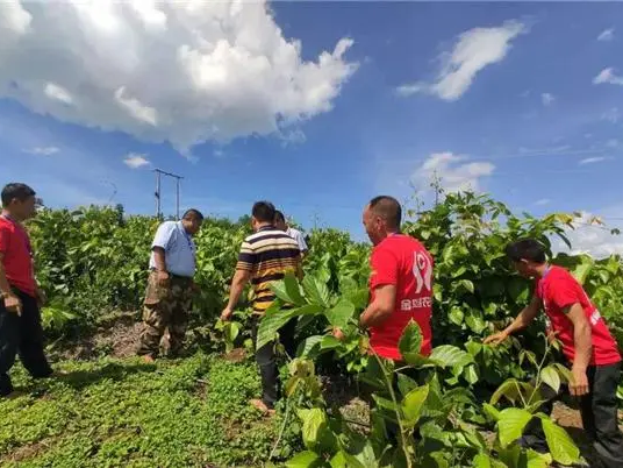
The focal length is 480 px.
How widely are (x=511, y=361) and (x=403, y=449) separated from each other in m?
2.72

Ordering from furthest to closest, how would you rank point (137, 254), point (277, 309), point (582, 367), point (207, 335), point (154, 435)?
point (137, 254) > point (207, 335) > point (154, 435) > point (582, 367) > point (277, 309)

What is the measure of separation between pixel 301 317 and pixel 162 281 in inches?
157

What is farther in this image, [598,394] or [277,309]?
[598,394]

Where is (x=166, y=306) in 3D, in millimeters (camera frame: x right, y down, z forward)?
(-1751, 880, 5851)

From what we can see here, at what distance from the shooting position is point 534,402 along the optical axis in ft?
6.50

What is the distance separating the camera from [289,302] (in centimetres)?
192

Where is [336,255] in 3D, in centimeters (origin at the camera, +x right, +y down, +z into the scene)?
(28, 24, 549)

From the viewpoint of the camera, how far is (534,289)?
406 cm

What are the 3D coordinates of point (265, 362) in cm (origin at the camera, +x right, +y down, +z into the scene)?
(-41, 114, 428)

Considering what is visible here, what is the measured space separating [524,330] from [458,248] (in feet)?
3.04

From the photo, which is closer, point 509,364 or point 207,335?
point 509,364

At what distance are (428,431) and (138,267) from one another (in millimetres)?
6555

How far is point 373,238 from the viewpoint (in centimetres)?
299

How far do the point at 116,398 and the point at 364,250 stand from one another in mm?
2887

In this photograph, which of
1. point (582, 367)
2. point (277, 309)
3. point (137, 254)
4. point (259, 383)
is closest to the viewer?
point (277, 309)

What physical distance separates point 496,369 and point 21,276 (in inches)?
175

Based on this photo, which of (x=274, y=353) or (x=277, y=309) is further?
(x=274, y=353)

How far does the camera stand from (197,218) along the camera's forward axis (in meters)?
5.93

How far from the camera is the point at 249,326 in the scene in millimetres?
6045

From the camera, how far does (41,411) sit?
4.24 meters

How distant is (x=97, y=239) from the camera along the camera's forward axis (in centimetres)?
808

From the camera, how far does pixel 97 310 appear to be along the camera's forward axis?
7184 millimetres
